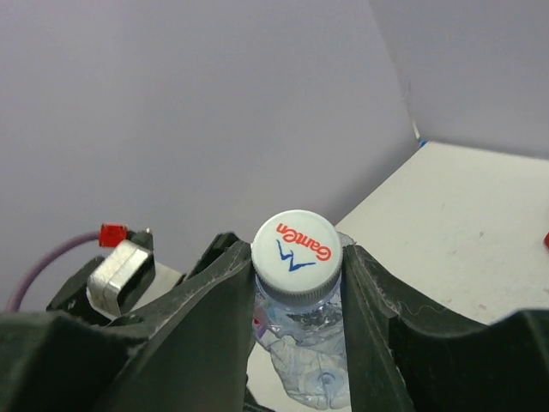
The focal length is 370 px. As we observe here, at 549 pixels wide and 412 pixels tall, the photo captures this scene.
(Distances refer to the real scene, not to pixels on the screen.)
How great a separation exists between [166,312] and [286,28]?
0.752 meters

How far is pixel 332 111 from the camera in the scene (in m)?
0.829

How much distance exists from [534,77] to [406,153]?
37.8 cm

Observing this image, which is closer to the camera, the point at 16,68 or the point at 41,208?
the point at 16,68

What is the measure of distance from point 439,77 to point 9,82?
0.786 m

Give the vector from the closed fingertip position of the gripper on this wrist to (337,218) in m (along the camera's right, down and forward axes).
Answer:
(0.148, 0.012, 0.761)

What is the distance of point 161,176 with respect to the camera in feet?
2.300

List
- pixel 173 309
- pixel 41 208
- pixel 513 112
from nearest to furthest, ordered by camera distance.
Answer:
pixel 173 309 → pixel 41 208 → pixel 513 112

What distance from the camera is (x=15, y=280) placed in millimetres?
640

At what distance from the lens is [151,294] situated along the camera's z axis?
0.285 metres

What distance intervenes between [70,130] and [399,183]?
2.215ft

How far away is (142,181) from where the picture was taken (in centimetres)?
68.7

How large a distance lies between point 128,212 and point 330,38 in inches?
21.17

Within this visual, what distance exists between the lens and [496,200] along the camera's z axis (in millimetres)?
675

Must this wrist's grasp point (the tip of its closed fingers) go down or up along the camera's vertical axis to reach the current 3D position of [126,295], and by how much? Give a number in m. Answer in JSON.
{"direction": "down", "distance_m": 0.043}

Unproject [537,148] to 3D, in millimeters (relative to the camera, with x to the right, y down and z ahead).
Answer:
(527, -116, 698)

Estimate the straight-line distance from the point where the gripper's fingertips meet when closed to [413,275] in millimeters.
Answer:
558

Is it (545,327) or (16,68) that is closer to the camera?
(545,327)

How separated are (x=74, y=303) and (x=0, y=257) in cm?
40.1

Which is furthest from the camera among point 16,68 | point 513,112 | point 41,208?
point 513,112

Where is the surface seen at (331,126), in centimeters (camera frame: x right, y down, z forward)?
(13.1, -18.0, 83.8)

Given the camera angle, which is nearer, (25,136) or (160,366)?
(160,366)

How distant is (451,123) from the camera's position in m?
0.844

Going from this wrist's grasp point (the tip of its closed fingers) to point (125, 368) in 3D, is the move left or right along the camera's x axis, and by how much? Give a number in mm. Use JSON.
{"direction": "left", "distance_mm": 28}

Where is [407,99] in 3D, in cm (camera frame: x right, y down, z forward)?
(33.6, -26.8, 91.5)

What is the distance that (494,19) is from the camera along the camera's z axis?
0.609 metres

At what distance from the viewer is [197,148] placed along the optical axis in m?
0.716
